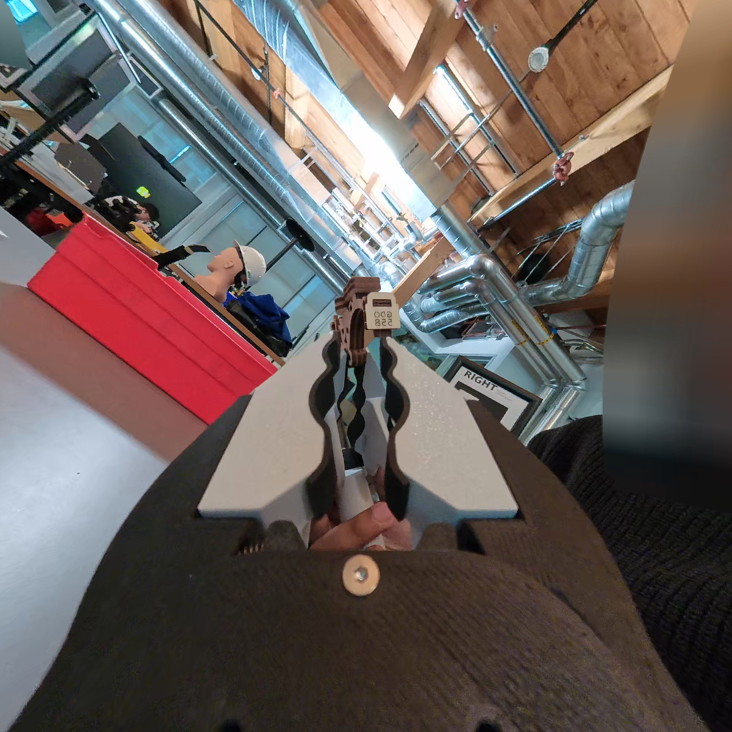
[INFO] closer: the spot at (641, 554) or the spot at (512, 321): spot at (641, 554)
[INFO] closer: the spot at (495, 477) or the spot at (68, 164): spot at (495, 477)
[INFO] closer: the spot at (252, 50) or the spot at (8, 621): spot at (8, 621)
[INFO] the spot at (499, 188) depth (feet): 10.0
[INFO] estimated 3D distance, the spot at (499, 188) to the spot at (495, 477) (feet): 12.1
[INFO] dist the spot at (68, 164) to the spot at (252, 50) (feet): 9.4
